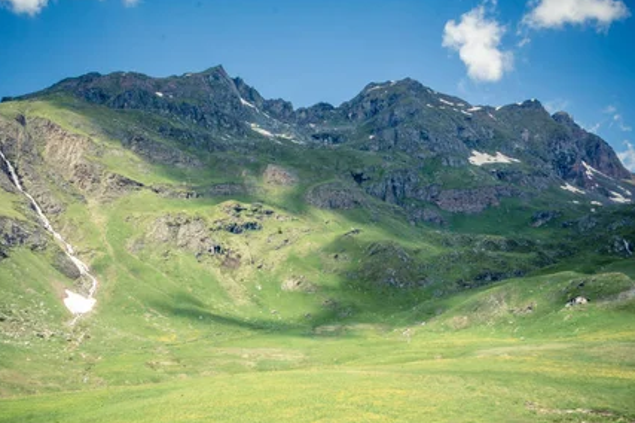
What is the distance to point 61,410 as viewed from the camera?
1982 inches

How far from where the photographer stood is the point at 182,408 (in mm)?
46276

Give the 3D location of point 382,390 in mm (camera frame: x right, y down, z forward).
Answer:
(7757, 21858, 50094)

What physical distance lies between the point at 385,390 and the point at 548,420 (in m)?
18.1

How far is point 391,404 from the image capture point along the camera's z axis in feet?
144

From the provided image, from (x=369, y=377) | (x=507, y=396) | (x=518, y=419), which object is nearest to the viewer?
(x=518, y=419)

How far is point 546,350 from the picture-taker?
8047 centimetres

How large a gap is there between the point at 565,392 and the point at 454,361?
31037 millimetres

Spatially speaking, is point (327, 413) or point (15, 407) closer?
point (327, 413)

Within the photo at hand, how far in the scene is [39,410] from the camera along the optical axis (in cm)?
4971

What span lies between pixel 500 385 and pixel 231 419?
33.1 metres

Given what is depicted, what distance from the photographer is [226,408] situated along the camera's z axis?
45.4 m

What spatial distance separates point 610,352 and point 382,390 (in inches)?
1832

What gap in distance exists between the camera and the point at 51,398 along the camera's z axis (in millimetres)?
58386

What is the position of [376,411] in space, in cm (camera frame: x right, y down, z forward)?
(585, 2021, 4135)

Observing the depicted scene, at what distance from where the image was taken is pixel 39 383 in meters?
73.5

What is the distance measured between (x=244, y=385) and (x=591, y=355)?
57.1m

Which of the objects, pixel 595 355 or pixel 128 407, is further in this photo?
pixel 595 355

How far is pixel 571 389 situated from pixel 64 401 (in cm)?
6476

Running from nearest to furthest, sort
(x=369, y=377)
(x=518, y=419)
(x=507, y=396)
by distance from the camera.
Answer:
(x=518, y=419) < (x=507, y=396) < (x=369, y=377)

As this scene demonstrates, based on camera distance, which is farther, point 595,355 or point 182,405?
point 595,355

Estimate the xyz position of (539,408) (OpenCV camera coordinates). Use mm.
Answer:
(21637, 19586, 41584)

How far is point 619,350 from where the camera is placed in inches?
2862
